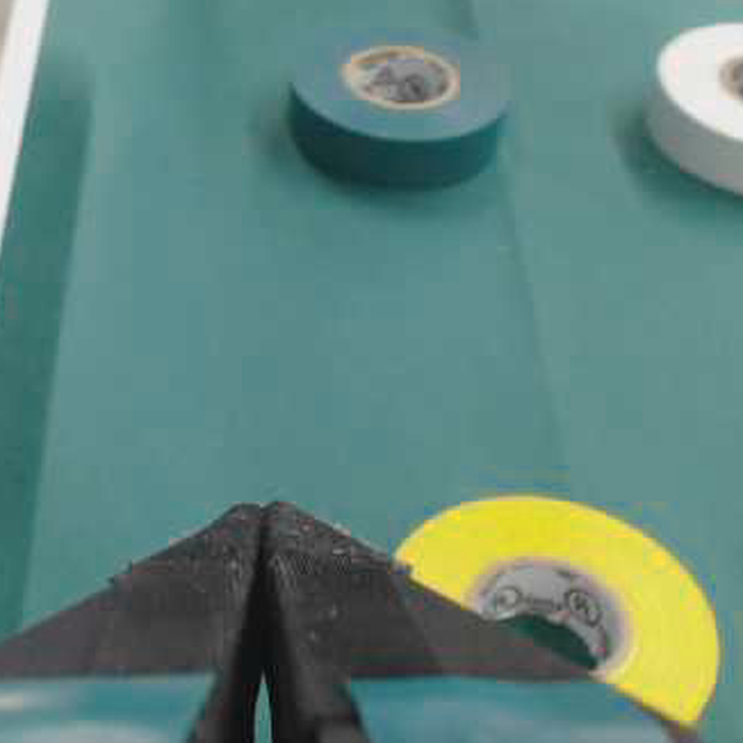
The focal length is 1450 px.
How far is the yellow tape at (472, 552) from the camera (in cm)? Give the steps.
True size ~ 7.0 cm
Edges: (446, 510), (718, 659)
Size in pixels = sqrt((718 - 446)**2 + (659 - 510)**2) = 310 px
Distance from the camera = focal length * true size / size in pixels = 1450 * 7.0 / 310 = 32.7 cm
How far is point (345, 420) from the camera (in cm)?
38.5
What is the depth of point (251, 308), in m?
0.41
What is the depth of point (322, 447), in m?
0.38
